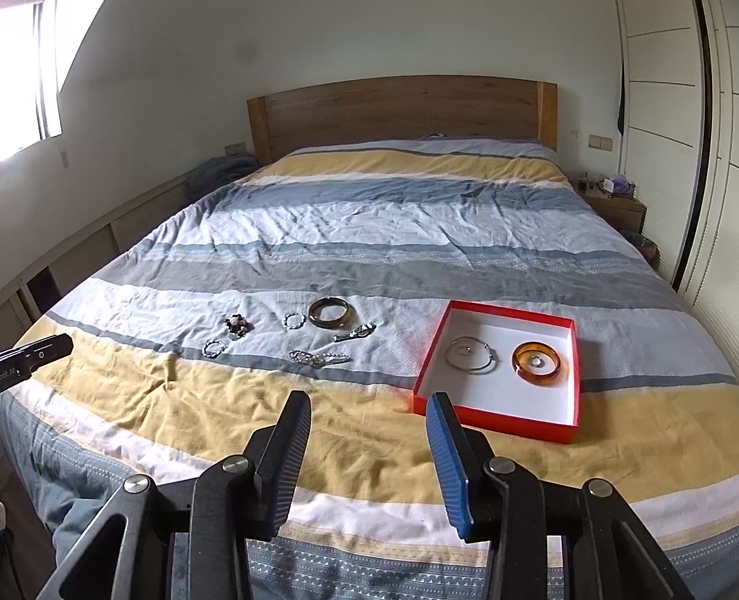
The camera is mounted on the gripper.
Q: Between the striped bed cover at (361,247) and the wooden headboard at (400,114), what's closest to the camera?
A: The striped bed cover, it seems.
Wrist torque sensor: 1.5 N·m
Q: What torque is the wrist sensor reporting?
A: The wrist sensor is reporting 1.5 N·m.
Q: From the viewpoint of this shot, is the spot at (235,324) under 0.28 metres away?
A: no
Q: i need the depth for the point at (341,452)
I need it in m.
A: Looks like 0.36 metres.
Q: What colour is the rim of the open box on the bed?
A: The rim of the box is red.
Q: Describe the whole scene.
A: A bed with a wide striped cover fills a bedroom, with a window on the left and pale panelled doors on the right. Several pieces of jewellery lie on the cover, and an open shallow box nearby holds more. Two dark gripper jaws reach in from the bottom of the view.
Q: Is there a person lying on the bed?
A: No, nobody is lying on the bed.
